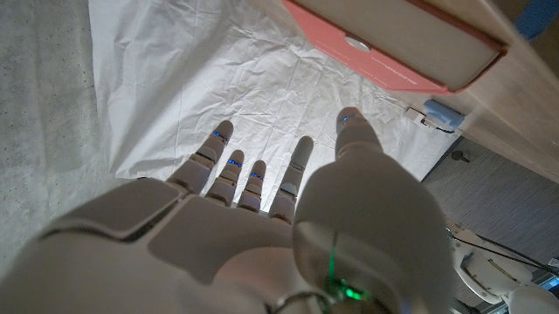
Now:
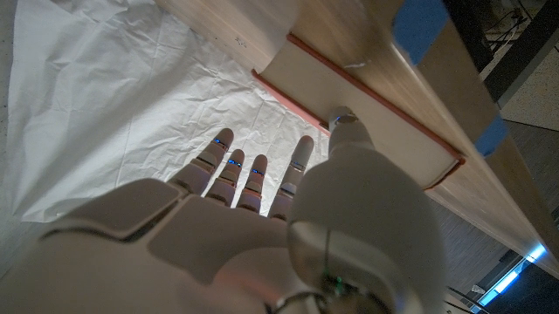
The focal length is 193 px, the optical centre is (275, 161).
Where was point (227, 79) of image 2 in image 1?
[262, 39]
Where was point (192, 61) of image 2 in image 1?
[228, 24]
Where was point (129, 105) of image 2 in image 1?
[179, 76]
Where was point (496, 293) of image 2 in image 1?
out of view
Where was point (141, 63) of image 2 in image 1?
[184, 33]
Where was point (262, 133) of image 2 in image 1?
[299, 92]
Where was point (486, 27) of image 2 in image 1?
out of view
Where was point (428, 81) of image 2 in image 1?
out of view
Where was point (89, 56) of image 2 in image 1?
[144, 32]
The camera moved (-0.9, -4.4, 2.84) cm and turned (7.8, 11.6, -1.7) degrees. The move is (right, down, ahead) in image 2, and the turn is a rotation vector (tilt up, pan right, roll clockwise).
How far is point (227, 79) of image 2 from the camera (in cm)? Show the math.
Match in image 1: (262, 39)
Lens distortion: small, but non-square pixels can throw off triangulation
Depth ≈ 72.8 cm
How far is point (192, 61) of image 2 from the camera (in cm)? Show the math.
Match in image 1: (228, 24)
Lens distortion: small, but non-square pixels can throw off triangulation
Depth ≈ 68.1 cm
